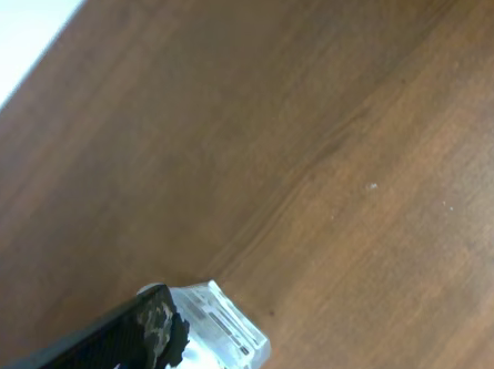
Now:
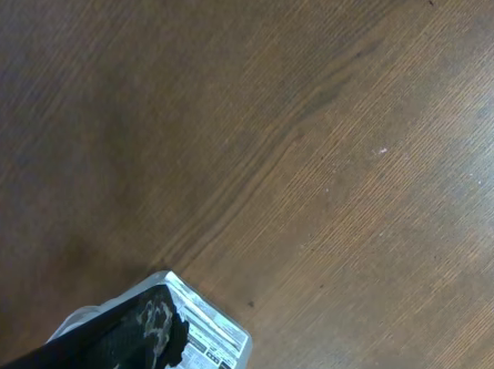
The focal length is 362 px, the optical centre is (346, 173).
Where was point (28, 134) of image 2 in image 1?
[130, 181]
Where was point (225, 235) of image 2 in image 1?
[255, 254]
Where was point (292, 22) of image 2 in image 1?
[308, 100]
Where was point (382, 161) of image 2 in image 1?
[373, 194]
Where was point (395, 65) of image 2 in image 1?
[381, 124]
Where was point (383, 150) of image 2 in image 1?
[374, 185]
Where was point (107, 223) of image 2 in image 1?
[172, 245]
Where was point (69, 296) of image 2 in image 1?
hidden
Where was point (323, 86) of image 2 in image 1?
[329, 141]
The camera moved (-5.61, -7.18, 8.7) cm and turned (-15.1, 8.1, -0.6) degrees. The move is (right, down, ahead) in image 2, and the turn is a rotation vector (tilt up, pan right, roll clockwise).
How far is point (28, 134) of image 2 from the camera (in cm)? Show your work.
Same point in image 1: (130, 181)
Lens distortion: small
Without the rotation = (130, 181) rotated by (15.1, -8.1, 0.6) degrees = (45, 76)
Parallax in y = 76 - 134 = -58 px
Pixels from centre = 76 - 173 = -97 px
Depth = (focal length * move down - pixels from centre * move ahead) / parallax = (362 * (-7.18) - (-97) * 8.7) / (-58) = (-2599.16 - (-843.9)) / (-58) = -1755.26 / (-58) = 30.3 cm
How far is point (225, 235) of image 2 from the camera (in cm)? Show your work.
Same point in image 1: (255, 254)
Lens distortion: small
Without the rotation = (255, 254) rotated by (15.1, -8.1, 0.6) degrees = (200, 157)
Parallax in y = 157 - 235 = -78 px
Pixels from centre = 157 - 173 = -16 px
Depth = (focal length * move down - pixels from centre * move ahead) / parallax = (362 * (-7.18) - (-16) * 8.7) / (-78) = (-2599.16 - (-139.2)) / (-78) = -2459.96 / (-78) = 31.5 cm
